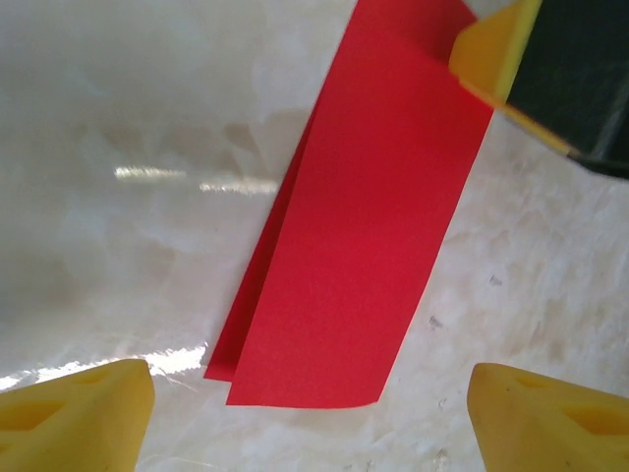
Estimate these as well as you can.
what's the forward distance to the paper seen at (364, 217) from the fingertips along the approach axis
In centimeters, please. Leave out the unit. 8.4
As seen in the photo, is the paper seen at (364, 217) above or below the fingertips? above
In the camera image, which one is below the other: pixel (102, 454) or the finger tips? pixel (102, 454)
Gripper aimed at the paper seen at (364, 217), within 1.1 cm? no
